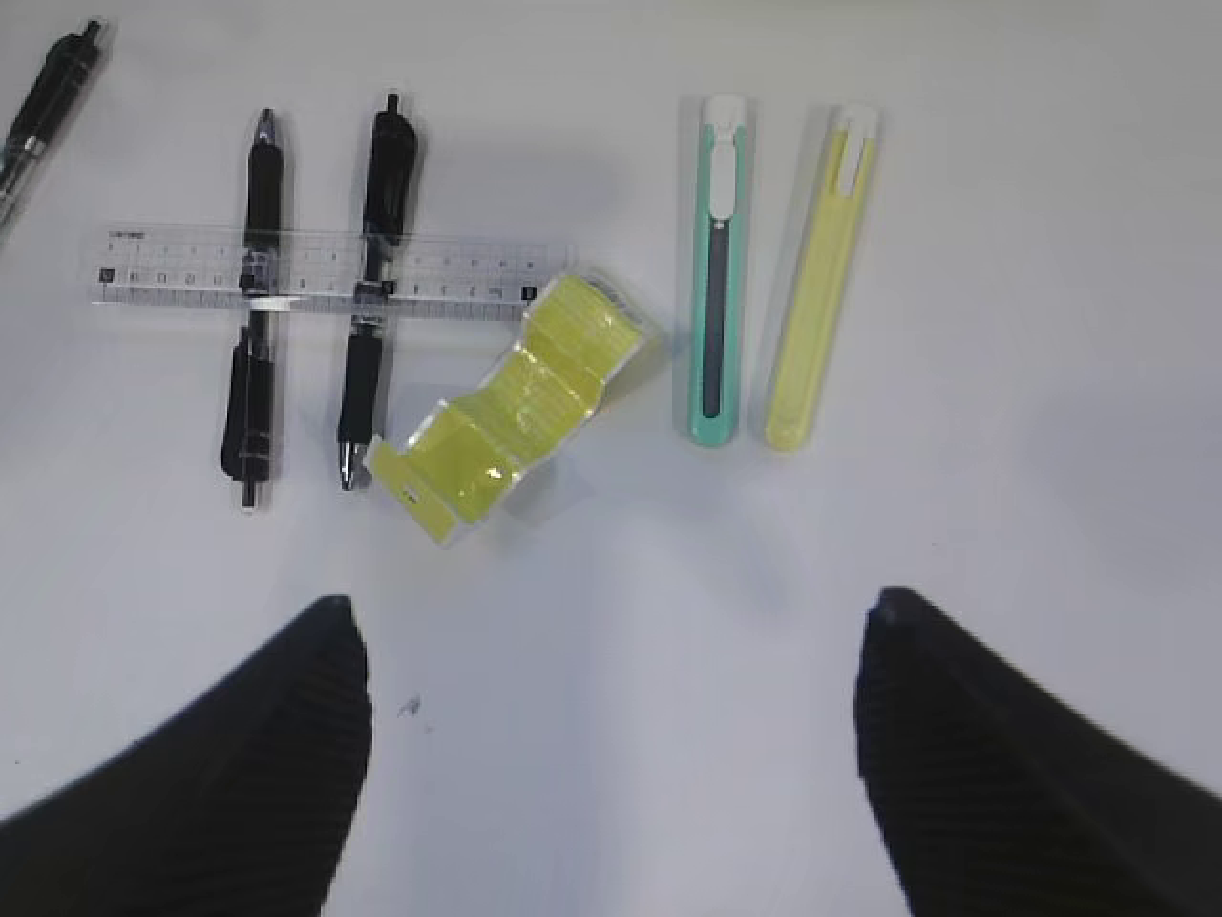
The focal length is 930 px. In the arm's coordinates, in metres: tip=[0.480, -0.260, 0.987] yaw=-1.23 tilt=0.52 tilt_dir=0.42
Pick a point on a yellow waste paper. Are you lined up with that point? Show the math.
Yellow waste paper: pixel (512, 405)
Going straight down, the gripper lands at: (621, 548)
Error right in the image ≈ -0.039 m
Error up in the image ≈ 0.050 m
Image right, in the arm's axes = (cos(yaw), sin(yaw)) = (cos(-1.23), sin(-1.23)) = (0.334, -0.942)
Image up, in the arm's axes = (-sin(yaw), cos(yaw)) = (0.942, 0.334)
Move = error right · image right + error up · image up = -0.039 · (0.334, -0.942) + 0.050 · (0.942, 0.334) = (0.034, 0.053) m
Target = tip + move = (0.480, -0.260) + (0.034, 0.053) = (0.514, -0.207) m
Length of the move = √(0.034² + 0.053²) = 0.063 m
Lined up (within 0.02 m)? 0.063 ≥ 0.02, so no
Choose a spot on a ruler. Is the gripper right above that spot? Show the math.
Ruler: pixel (316, 268)
Going straight down, the gripper lands at: (621, 548)
Error right in the image ≈ -0.110 m
Error up in the image ≈ 0.100 m
Image right, in the arm's axes = (cos(yaw), sin(yaw)) = (cos(-1.23), sin(-1.23)) = (0.334, -0.942)
Image up, in the arm's axes = (-sin(yaw), cos(yaw)) = (0.942, 0.334)
Move = error right · image right + error up · image up = -0.110 · (0.334, -0.942) + 0.100 · (0.942, 0.334) = (0.057, 0.137) m
Target = tip + move = (0.480, -0.260) + (0.057, 0.137) = (0.537, -0.123) m
Length of the move = √(0.057² + 0.137²) = 0.148 m
Lined up (within 0.02 m)? 0.148 ≥ 0.02, so no
